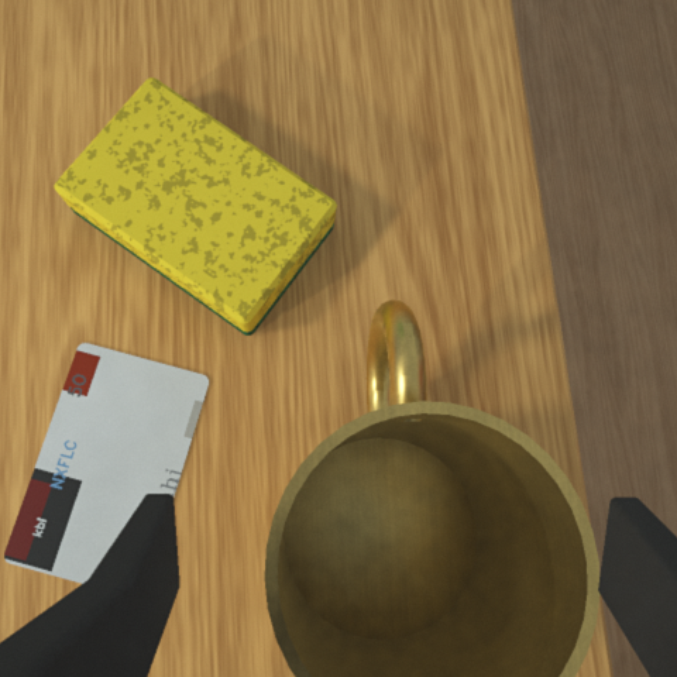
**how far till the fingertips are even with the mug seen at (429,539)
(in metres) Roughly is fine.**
0.10 m

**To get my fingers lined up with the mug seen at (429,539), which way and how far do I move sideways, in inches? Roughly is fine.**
1 in right

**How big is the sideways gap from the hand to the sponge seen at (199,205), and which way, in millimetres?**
63 mm left

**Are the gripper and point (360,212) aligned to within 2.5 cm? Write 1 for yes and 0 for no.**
0

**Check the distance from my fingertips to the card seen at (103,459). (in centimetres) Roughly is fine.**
15 cm

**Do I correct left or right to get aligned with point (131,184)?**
Left

